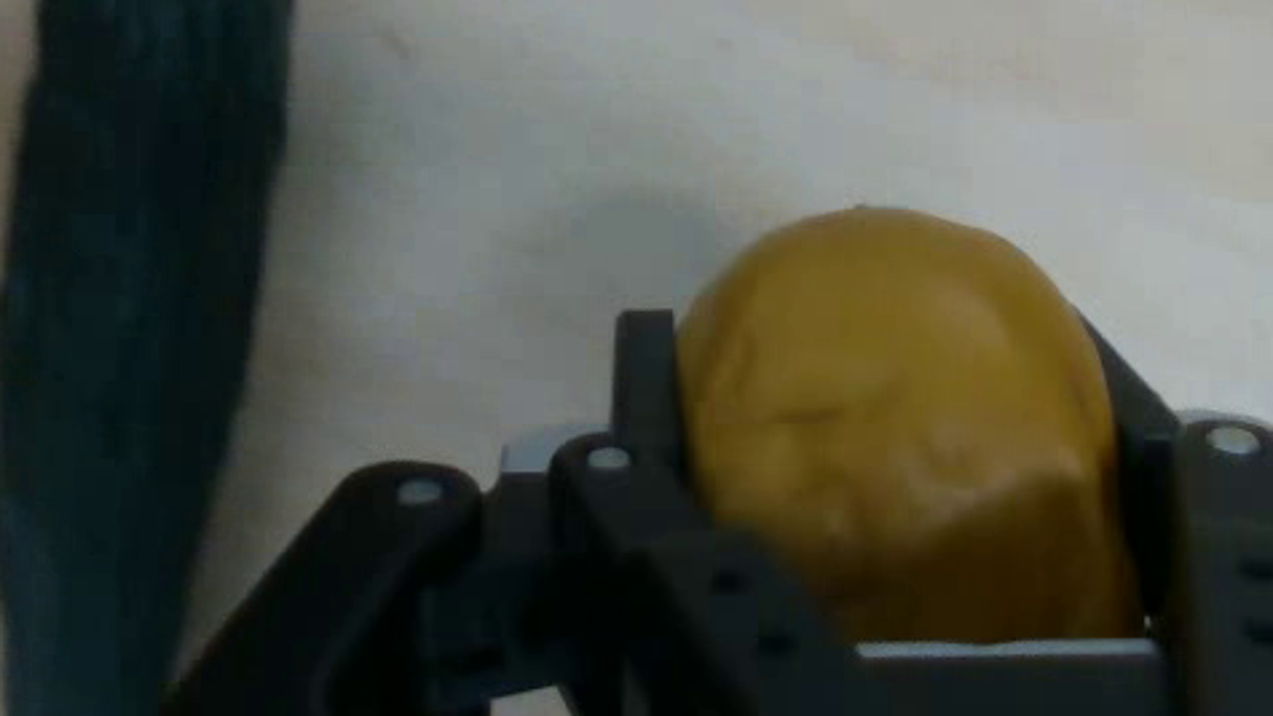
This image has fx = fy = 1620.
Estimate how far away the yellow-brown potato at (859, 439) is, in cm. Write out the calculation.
Actual size ≈ 4.1 cm
Opposite edges: (691, 462), (1110, 405)
Apparent size = √((1110 − 691)² + (462 − 405)²) = 423 px
Distance from the camera = focal length × actual size / apparent size = 1620 × 4.1 / 423 = 15.7 cm
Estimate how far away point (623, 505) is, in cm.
13.5
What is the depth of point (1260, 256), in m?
0.23
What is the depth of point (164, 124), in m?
0.21
